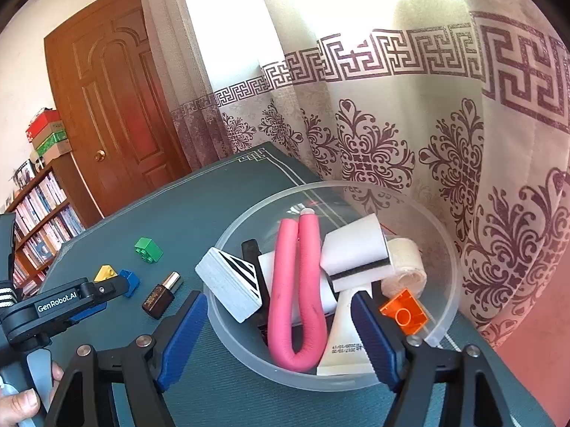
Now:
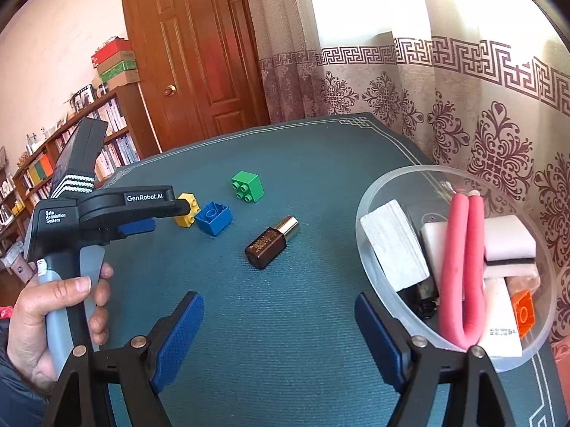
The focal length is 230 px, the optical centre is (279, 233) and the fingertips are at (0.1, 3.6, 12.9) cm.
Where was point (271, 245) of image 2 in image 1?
[158, 299]
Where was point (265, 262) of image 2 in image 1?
[159, 312]
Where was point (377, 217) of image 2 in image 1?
[205, 264]
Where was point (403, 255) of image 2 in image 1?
[233, 292]
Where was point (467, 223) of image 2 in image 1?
[296, 245]
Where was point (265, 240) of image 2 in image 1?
[154, 296]
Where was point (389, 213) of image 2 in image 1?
[211, 260]
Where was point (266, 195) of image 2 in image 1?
[165, 253]
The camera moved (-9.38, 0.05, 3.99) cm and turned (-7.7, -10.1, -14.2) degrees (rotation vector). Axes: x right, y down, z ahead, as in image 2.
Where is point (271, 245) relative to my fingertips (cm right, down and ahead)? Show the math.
Same point in image 1: (158, 299)
Lens distortion: too large to triangulate
Depth ≈ 20.6 cm
Right of the camera = (x - centre x) * depth / focal length = (271 - 279) * 20.6 / 230 = -0.7 cm
Down from the camera = (y - centre y) * depth / focal length = (245 - 233) * 20.6 / 230 = 1.1 cm
Offset = (right, down, depth) - fingertips = (-0.7, 1.1, 20.6) - (0.1, 3.6, 12.9) = (-0.8, -2.5, 7.7) cm
Between the fingers? no
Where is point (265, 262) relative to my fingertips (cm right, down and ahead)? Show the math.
Same point in image 1: (159, 312)
Lens distortion: too large to triangulate
Depth ≈ 20.7 cm
Right of the camera = (x - centre x) * depth / focal length = (265 - 279) * 20.7 / 230 = -1.3 cm
Down from the camera = (y - centre y) * depth / focal length = (262 - 233) * 20.7 / 230 = 2.6 cm
Offset = (right, down, depth) - fingertips = (-1.3, 2.6, 20.7) - (0.1, 3.6, 12.9) = (-1.4, -1.0, 7.8) cm
Between the fingers? no
